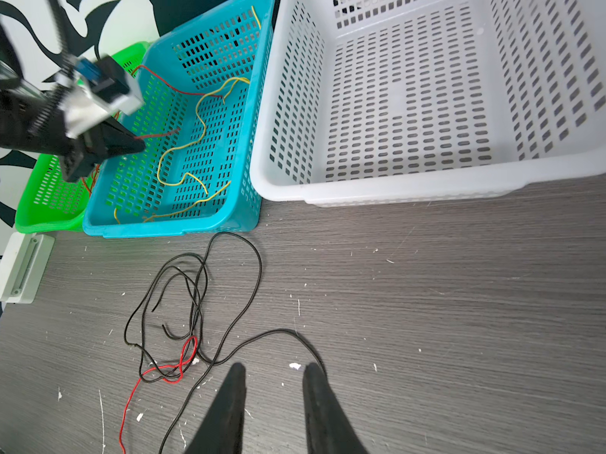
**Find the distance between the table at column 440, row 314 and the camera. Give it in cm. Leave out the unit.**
24.7

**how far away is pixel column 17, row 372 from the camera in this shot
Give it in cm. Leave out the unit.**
43.1

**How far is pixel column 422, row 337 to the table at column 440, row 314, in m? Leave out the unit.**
0.026

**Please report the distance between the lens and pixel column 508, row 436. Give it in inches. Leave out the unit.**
8.1

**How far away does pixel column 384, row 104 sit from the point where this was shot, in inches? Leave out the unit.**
13.4

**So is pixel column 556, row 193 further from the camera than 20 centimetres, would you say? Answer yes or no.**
Yes

